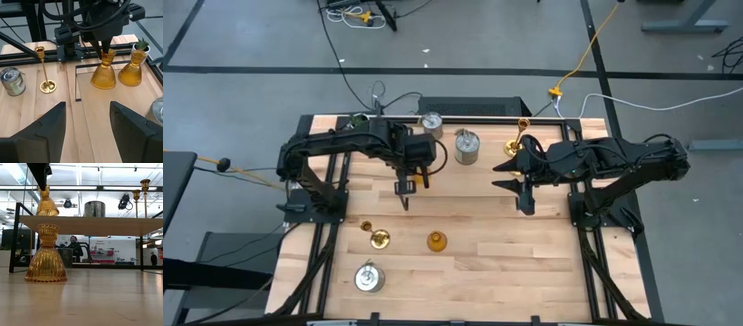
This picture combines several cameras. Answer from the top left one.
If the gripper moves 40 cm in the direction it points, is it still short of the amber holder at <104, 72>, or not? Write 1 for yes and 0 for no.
0
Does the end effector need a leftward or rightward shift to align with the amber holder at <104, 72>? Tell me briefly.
Right, as far as I can tell.
